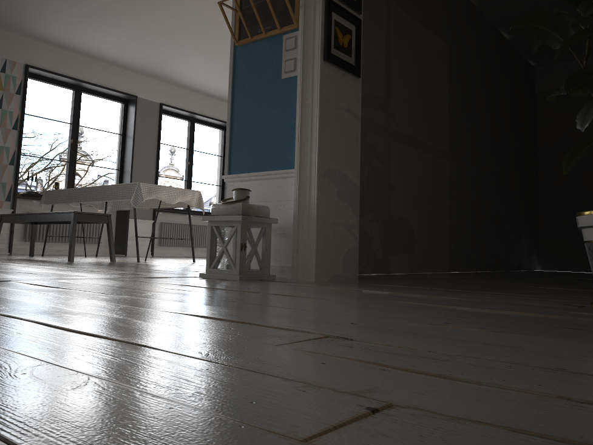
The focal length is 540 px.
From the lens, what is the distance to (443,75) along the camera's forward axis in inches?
205

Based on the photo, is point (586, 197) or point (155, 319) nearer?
point (155, 319)

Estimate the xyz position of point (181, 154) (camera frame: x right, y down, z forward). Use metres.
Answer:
(-10.52, -6.23, 48.84)

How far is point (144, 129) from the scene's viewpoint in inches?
349

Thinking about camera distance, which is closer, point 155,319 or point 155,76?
point 155,319

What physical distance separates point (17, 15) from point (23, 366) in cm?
727

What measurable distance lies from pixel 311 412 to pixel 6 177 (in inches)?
304

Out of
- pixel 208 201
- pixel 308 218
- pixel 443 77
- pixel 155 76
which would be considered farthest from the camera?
pixel 208 201

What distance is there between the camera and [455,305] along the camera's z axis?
1.70m

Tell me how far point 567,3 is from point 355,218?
4.58 m

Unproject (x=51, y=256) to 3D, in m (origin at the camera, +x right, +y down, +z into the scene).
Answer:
(-3.01, 0.42, 6.61)

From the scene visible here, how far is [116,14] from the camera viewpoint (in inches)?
255

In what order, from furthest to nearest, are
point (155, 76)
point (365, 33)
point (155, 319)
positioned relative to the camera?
point (155, 76), point (365, 33), point (155, 319)

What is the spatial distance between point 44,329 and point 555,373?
826 mm

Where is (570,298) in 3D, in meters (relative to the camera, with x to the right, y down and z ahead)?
(1.10, 0.30, 2.20)

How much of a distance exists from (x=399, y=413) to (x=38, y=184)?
42.4 metres

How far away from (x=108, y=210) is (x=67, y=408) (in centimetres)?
683

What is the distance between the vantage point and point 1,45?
7.07m

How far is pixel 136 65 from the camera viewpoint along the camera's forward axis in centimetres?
834

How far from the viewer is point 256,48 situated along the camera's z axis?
3163 millimetres

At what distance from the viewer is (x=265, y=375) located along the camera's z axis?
0.67 m

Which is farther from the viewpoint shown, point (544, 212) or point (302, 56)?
point (544, 212)

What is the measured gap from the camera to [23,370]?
650 millimetres
